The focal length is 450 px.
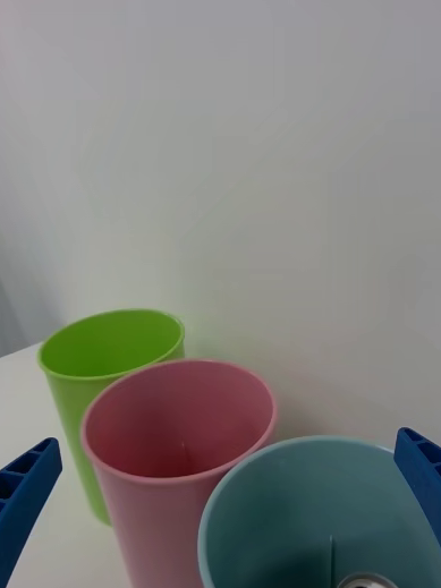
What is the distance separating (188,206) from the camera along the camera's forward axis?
541 mm

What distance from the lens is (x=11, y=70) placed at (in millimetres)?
808

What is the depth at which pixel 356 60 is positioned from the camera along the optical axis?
0.363 meters

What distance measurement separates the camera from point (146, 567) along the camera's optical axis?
1.117ft

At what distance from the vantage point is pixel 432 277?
36.3 centimetres

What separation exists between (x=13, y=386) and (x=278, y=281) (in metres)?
0.649

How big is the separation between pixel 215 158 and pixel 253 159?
0.054m

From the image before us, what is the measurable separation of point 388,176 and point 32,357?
86.2 centimetres

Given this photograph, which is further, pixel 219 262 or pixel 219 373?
pixel 219 262

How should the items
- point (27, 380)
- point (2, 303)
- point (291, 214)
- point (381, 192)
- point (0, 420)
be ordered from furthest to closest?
point (2, 303) → point (27, 380) → point (0, 420) → point (291, 214) → point (381, 192)

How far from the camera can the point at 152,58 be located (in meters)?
0.523

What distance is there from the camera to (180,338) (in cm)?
48.6

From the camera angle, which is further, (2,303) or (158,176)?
(2,303)

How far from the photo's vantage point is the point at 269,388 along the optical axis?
0.378m

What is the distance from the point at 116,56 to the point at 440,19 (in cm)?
39.6

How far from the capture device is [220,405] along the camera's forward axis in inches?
16.87

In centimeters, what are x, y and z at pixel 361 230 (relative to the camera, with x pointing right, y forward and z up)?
(12.3, 39.2, 5.5)

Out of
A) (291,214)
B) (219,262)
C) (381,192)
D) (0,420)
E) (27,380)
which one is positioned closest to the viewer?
(381,192)

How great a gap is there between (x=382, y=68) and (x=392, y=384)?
0.267 m

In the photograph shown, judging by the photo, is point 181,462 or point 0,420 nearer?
point 181,462

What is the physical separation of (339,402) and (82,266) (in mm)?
551

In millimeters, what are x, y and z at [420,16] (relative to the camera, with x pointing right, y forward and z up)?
(142, 325, 198)

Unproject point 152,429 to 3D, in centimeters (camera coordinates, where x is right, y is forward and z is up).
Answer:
(-6.9, 44.4, -13.8)
